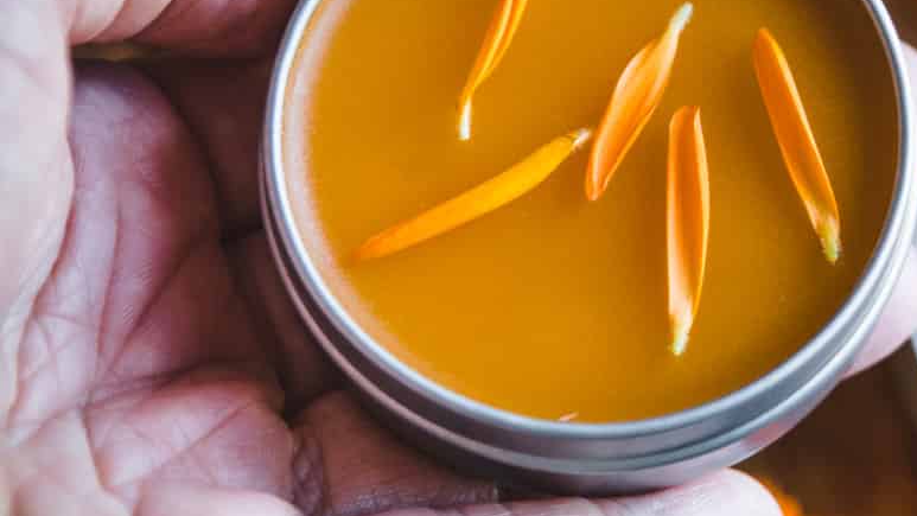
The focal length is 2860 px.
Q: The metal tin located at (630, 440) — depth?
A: About 269 mm.
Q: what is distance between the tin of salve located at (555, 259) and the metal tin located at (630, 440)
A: Best guess: 21 mm.
